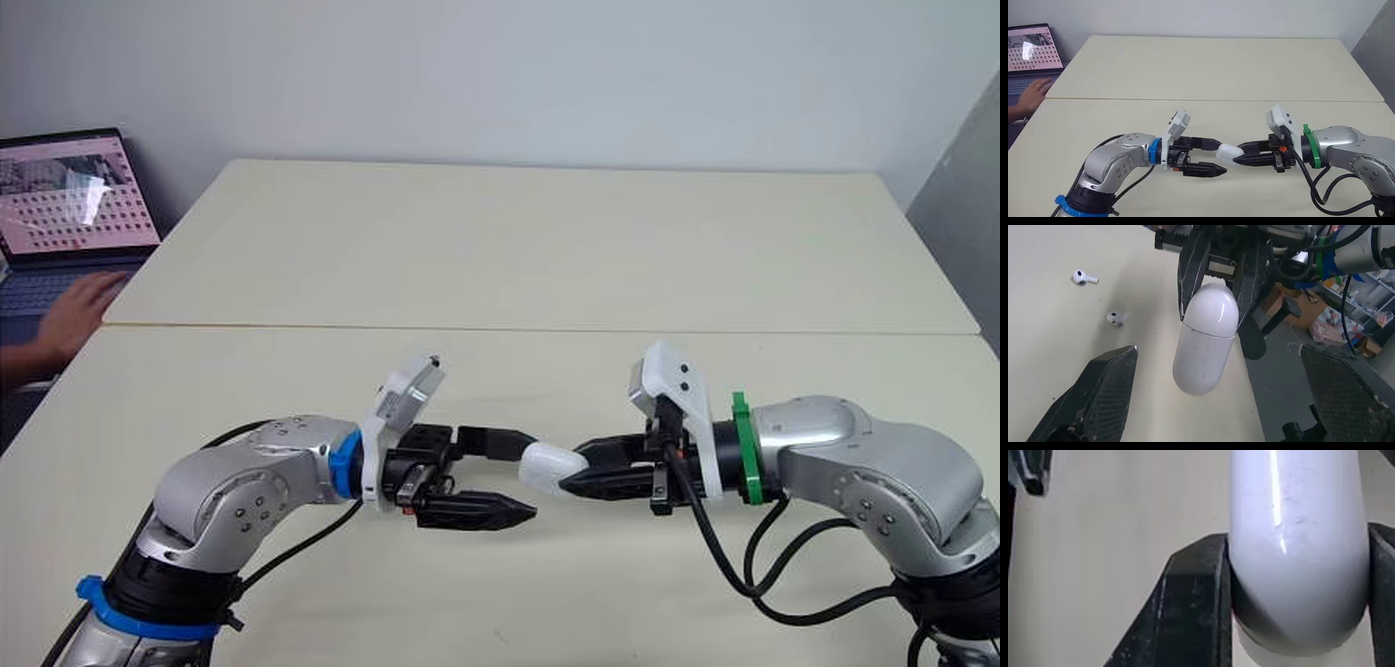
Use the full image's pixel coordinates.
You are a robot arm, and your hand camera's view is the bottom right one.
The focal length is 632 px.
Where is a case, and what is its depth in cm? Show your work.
Pixel: (1291, 487)
Endpoints: (1230, 512), (1363, 502)
Apparent size = √((1363 - 1230)² + (512 - 502)²) = 133 px
Physical size ≈ 2.0 cm
Distance = focal length · physical size / apparent size = 632 · 2.0 / 133 = 9.5 cm
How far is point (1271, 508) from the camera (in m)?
0.089
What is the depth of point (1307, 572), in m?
0.083
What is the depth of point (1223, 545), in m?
0.089
